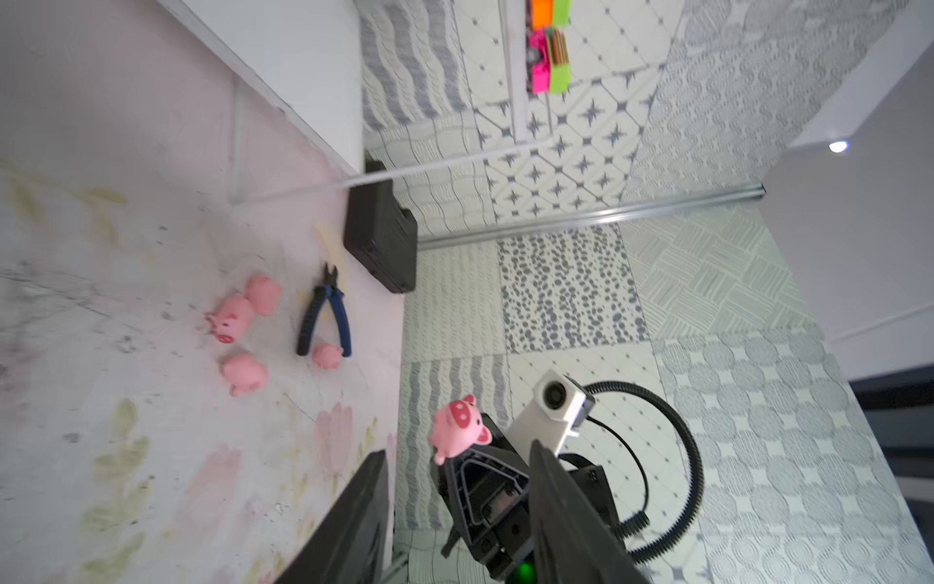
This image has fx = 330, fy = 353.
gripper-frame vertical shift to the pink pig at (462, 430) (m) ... down by 0.07
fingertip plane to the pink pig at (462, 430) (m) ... 0.07
